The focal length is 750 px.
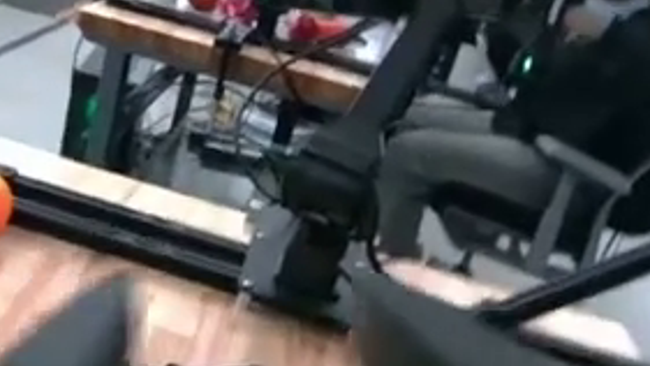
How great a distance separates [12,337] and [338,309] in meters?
0.294

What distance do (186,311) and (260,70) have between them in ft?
3.579

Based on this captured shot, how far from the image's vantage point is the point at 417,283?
0.801 m

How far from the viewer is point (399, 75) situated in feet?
2.171

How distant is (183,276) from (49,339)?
64.5 centimetres

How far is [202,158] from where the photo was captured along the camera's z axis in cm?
278.3

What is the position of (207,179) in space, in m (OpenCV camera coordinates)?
(-0.434, -0.013, 2.698)

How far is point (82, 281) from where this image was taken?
647mm

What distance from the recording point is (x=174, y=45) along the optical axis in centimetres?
165.0

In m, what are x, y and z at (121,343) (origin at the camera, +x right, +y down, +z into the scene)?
(-0.025, 0.020, 0.088)

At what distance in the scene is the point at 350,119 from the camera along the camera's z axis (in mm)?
678

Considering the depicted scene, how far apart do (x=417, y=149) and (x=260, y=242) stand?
1.222 meters

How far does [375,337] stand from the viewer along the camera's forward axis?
0.099 m

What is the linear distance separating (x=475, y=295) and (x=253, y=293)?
0.812 ft

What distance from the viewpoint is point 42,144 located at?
2900mm

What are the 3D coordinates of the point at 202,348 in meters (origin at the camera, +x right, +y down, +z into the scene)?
(-0.103, 0.137, 0.615)

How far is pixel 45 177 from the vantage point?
78.3cm
